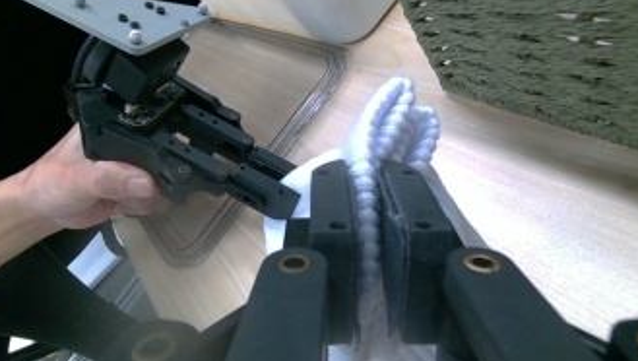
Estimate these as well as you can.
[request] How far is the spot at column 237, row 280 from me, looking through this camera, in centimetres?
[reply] 26.9 cm.
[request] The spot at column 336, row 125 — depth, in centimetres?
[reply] 28.9 cm.
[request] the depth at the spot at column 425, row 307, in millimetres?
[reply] 76 mm.
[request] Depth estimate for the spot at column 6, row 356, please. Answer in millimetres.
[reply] 1276 mm.
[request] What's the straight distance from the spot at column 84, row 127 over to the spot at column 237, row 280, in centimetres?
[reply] 12.6 cm.
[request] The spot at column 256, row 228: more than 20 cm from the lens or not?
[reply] Yes.
